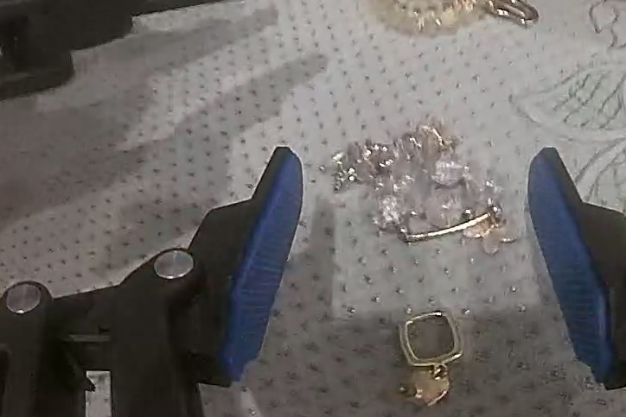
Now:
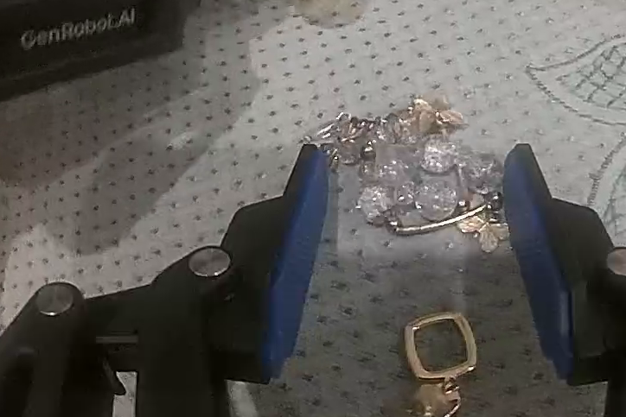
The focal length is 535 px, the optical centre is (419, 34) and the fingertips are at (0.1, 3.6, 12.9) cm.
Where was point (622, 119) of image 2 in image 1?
[595, 138]
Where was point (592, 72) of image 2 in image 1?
[568, 98]
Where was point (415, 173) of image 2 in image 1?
[425, 186]
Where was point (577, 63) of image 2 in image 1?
[553, 90]
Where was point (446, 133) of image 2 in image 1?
[450, 152]
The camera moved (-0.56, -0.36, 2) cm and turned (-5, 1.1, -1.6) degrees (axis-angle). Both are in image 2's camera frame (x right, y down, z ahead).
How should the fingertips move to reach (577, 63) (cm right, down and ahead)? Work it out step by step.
In image 1: (553, 90)
Lens distortion: small
With the camera's turn undone = (553, 90) rotated by (5, -1.1, 1.6) degrees = (540, 46)
Parallax in x = 540 - 577 = -37 px
Pixels from centre = 540 - 419 = 121 px
Depth = (focal length * move right - pixels from centre * move ahead) / parallax = (535 * (-0.56) - 121 * 2) / (-37) = (-299.6 - 242) / (-37) = -541.6 / (-37) = 14.6 cm
Right of the camera: about 4.5 cm
Down from the camera: about 0.8 cm
Offset = (right, down, depth) - fingertips = (4.5, 0.8, 14.6) - (0.1, 3.6, 12.9) = (4.4, -2.8, 1.7) cm
Between the fingers? no
